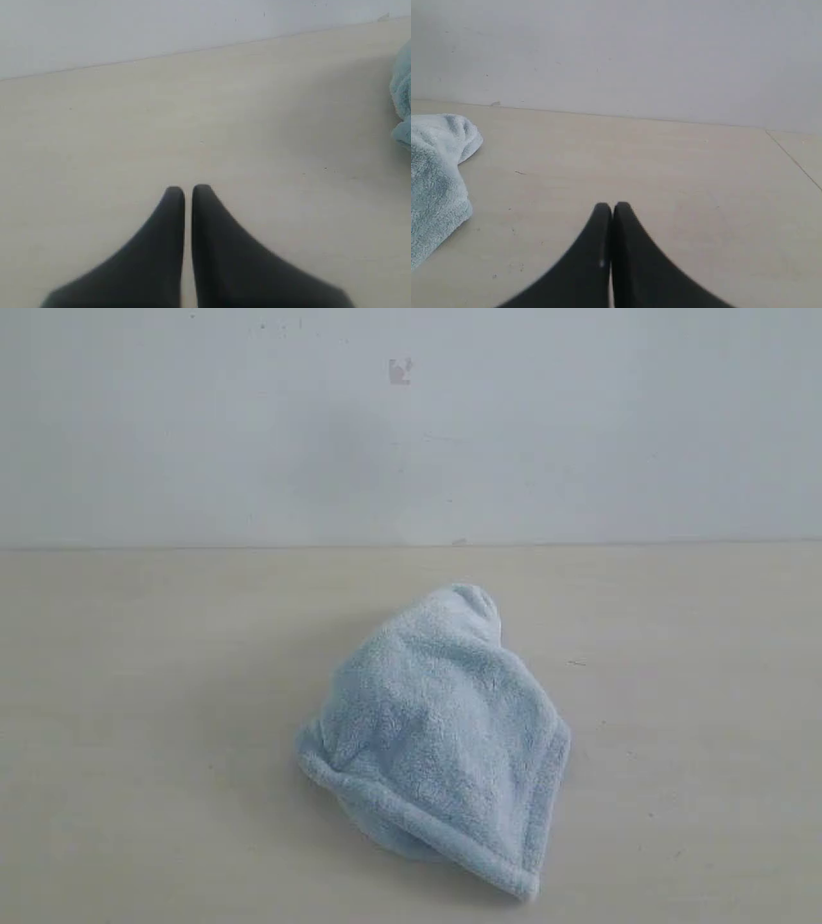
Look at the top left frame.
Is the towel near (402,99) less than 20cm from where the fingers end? No
